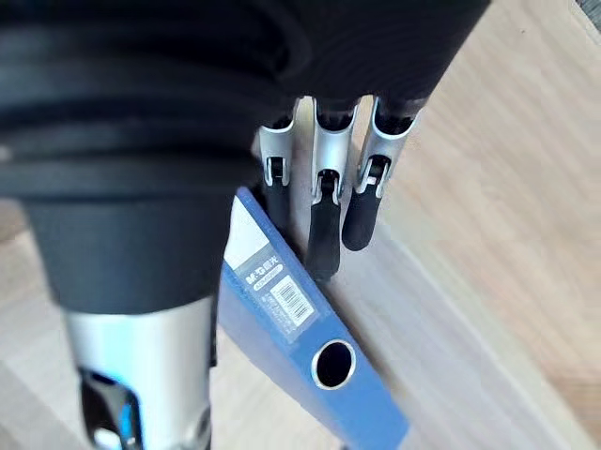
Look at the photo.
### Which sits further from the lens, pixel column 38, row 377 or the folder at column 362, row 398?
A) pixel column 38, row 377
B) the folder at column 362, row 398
A

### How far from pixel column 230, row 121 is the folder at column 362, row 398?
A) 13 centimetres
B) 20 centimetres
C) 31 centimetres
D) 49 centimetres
B

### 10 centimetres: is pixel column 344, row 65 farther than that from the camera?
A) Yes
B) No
B

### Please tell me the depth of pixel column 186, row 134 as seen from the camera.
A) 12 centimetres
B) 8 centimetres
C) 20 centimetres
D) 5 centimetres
D

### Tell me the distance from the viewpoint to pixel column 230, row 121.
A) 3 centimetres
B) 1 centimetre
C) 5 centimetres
C

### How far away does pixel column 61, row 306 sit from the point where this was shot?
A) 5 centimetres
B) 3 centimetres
A

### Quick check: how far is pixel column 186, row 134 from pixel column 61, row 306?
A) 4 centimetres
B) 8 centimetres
A

